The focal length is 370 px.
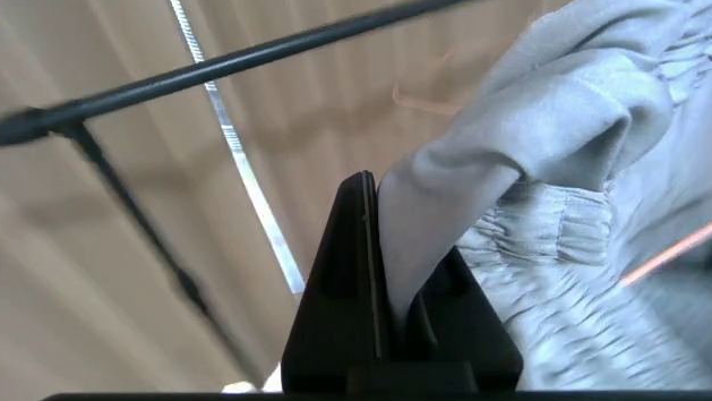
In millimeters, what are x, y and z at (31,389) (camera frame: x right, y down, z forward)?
(-773, 449, 853)

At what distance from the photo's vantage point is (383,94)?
2.614 feet

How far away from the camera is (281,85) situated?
0.704m

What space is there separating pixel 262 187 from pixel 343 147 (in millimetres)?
201

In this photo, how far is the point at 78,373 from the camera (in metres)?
0.893

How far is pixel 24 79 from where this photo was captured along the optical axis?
0.519 meters

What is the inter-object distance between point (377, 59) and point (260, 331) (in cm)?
83.5

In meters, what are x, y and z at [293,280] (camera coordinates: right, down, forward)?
(-0.171, 0.217, 1.000)

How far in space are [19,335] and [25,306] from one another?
0.083m

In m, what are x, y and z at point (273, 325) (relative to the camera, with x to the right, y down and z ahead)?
(-0.254, 0.382, 1.118)

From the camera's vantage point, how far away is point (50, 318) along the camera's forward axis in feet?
2.558

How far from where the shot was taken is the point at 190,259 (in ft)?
2.701

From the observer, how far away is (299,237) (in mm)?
921

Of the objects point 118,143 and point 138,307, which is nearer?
point 118,143

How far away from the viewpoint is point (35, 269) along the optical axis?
0.698 m

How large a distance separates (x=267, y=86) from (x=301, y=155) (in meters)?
0.169

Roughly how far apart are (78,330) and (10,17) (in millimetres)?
669

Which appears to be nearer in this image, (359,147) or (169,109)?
(169,109)

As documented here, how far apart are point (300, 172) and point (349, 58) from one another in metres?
0.266

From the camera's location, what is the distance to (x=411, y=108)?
84.7 cm

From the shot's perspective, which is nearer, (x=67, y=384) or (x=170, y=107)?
(x=170, y=107)
